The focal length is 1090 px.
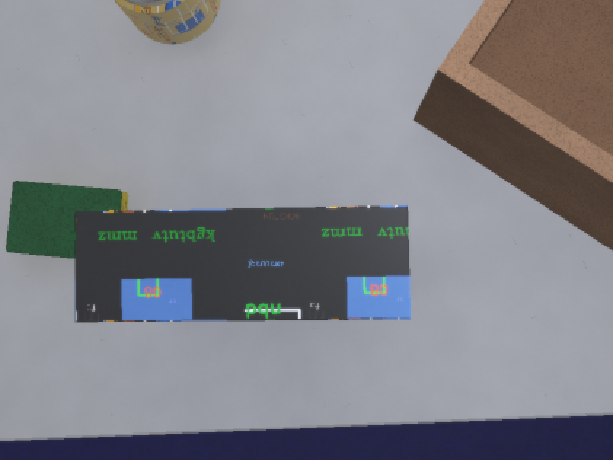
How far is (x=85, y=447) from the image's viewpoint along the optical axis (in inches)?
67.74

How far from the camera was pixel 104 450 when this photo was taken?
172.0 centimetres

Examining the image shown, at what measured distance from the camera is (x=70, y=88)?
2.891 feet

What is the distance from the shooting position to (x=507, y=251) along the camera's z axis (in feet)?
2.842

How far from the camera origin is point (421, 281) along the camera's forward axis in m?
0.867

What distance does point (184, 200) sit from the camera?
87.5 centimetres

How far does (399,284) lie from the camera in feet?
1.879

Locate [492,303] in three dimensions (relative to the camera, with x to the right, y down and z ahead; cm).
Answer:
(14.6, 5.7, 86.5)

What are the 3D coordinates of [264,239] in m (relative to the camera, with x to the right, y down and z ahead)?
(-0.022, 0.005, 0.576)

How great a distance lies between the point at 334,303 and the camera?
0.573m

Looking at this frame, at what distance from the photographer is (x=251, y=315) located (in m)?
0.574
